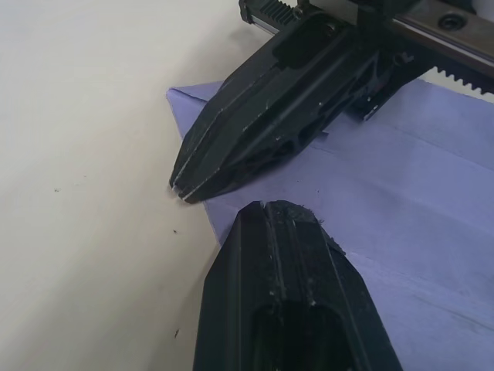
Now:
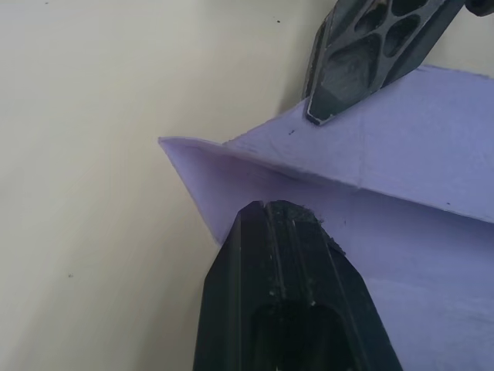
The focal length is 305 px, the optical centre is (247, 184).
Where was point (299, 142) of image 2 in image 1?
[293, 187]
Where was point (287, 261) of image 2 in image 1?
on the gripper
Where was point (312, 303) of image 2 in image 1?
on the gripper
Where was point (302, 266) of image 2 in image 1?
on the gripper
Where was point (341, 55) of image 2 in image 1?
moved
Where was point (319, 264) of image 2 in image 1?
on the gripper
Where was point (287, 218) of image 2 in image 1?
on the gripper
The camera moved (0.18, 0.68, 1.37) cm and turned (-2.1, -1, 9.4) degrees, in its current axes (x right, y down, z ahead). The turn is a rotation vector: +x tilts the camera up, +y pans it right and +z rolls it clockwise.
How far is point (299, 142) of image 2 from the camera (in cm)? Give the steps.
Same point in image 1: (293, 187)
Lens distortion: small
Corrected for the turn = (293, 187) rotated by (2.1, 1, -9.4) degrees = (297, 168)
Parallax in y = 168 - 142 = 26 px
Pixels from centre = 168 - 184 = -16 px
Depth = (focal length · move down - pixels from centre · move ahead) / parallax = (305 · 0.68 - (-16) · 1.37) / 26 = (207.4 - (-21.92)) / 26 = 229.32 / 26 = 8.8 cm
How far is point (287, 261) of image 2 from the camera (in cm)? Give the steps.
Same point in image 1: it moves with the camera, so can't triangulate
Depth by eye ≈ 6.3 cm
